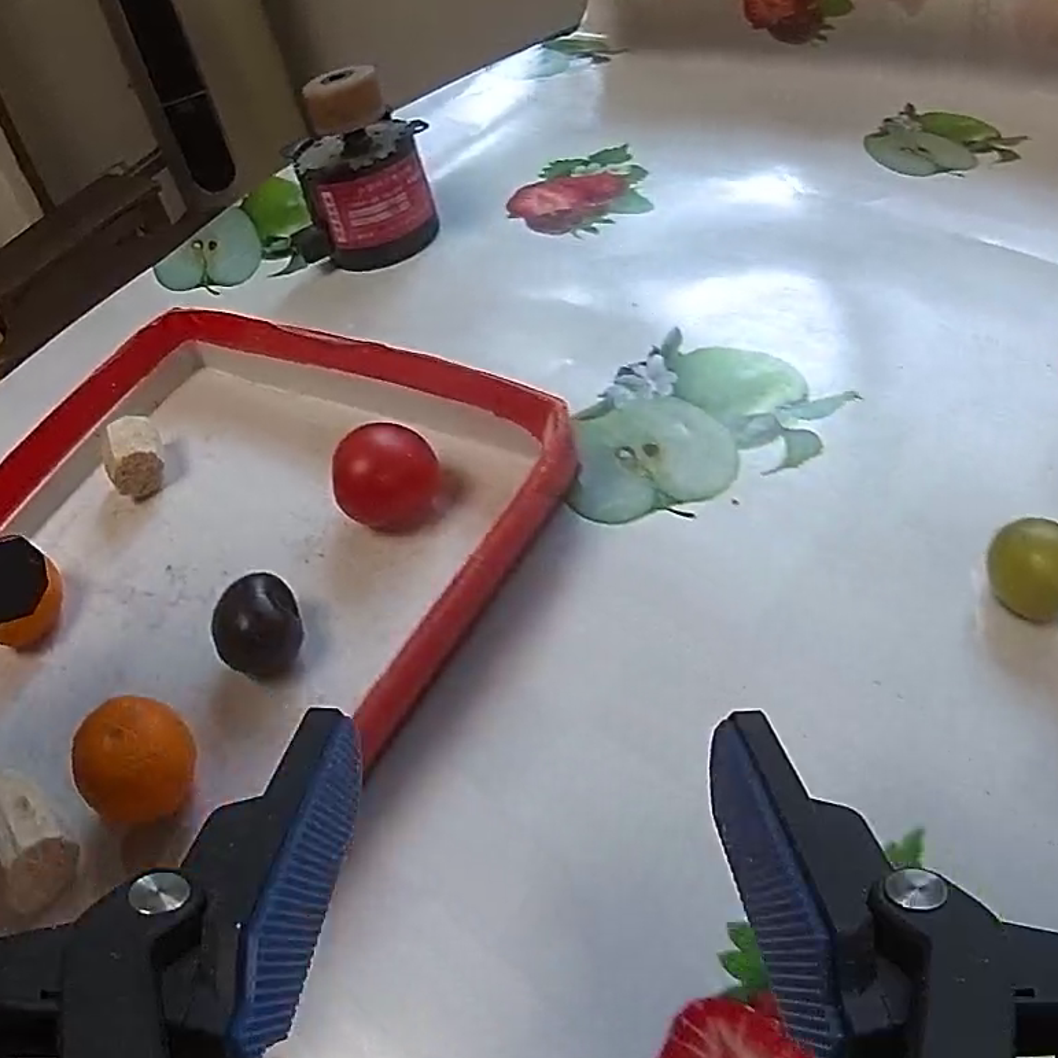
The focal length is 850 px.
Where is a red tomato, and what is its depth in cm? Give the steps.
Position in the image: (382, 467)
Endpoints: (332, 477), (441, 477)
Size in pixels = 441 − 332 = 109 px
Actual size ≈ 3.2 cm
Depth = focal length × actual size / size in pixels = 850 × 3.2 / 109 = 25.0 cm
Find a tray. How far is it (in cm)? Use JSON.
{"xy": [251, 405], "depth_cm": 31.8}
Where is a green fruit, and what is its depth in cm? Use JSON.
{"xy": [1038, 560], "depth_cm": 18.3}
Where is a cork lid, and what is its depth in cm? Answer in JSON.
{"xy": [343, 95], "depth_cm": 32.0}
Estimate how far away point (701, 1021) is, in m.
0.152
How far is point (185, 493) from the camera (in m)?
0.292
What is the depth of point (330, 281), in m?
0.378
